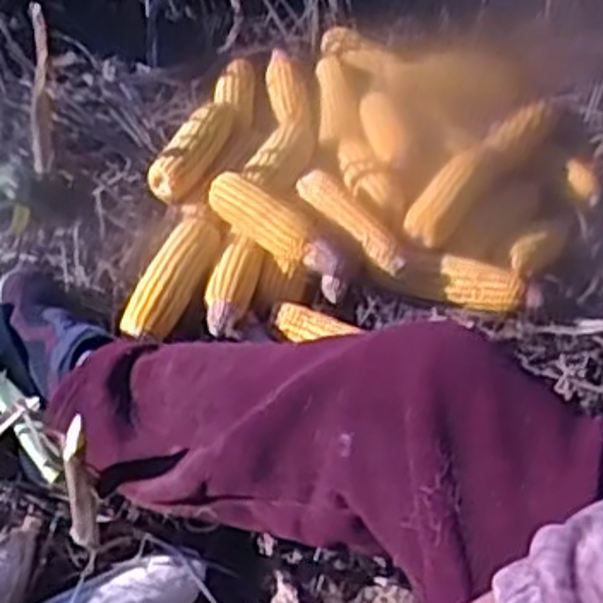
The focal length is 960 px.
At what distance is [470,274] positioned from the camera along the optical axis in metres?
1.107

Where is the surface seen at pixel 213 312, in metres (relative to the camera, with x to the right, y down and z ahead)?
(-0.093, 0.012, 1.011)

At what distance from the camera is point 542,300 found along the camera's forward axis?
1105mm

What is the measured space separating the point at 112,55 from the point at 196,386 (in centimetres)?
77.9

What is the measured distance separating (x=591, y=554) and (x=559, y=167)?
929 millimetres

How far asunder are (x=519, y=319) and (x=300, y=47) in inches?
23.20

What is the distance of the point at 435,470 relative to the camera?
566 millimetres

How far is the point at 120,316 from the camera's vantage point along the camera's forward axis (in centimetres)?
104.8

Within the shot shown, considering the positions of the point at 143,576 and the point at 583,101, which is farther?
the point at 583,101

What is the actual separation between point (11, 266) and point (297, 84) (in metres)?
0.504

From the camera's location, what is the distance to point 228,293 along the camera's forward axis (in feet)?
3.432

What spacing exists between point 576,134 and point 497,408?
0.867 metres

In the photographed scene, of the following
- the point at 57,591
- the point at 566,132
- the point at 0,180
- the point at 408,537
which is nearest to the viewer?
the point at 408,537

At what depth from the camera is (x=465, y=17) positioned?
156.7 cm

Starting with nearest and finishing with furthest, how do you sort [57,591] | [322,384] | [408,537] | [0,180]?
[408,537] < [322,384] < [57,591] < [0,180]

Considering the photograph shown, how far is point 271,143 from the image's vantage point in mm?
1246

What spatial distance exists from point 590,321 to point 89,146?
2.141ft

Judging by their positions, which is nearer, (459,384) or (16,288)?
(459,384)

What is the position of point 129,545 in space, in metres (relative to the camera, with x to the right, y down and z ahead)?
(-0.156, 0.222, 0.861)

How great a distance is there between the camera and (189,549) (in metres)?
0.888

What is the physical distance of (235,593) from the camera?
0.877 m

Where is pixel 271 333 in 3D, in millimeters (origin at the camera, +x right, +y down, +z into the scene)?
(-33, 35, 1045)

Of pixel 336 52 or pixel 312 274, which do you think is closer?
pixel 312 274
